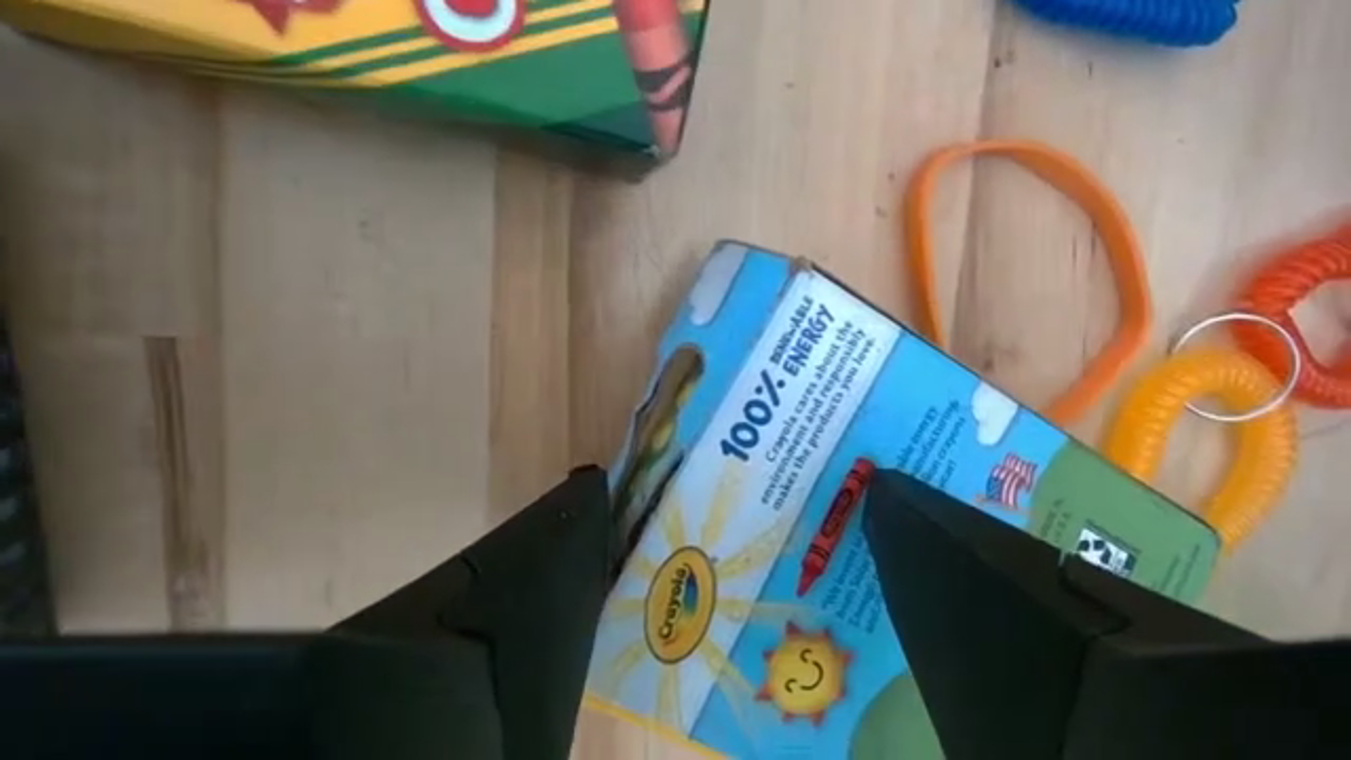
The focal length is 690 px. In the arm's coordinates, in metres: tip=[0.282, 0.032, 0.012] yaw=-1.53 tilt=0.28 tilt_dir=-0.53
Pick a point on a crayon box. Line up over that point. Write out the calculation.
Crayon box: at (841, 478)
Spot straight below the gripper: (744, 505)
Error right in the picture ≈ 0.013 m
Error up in the picture ≈ 0.005 m
Picture right, in the arm's axes = (cos(yaw), sin(yaw)) = (cos(-1.53), sin(-1.53)) = (0.041, -0.999)
Picture up, in the arm's axes = (-sin(yaw), cos(yaw)) = (0.999, 0.041)
Move = error right × picture right + error up × picture up = 0.013 × (0.041, -0.999) + 0.005 × (0.999, 0.041) = (0.006, -0.013) m
New position = tip + move = (0.282, 0.032) + (0.006, -0.013) = (0.288, 0.019) m
Length of the move = √(0.006² + (-0.013)²) = 0.014 m
Already lined up (within 0.02 m)? 0.014 < 0.02, so yes
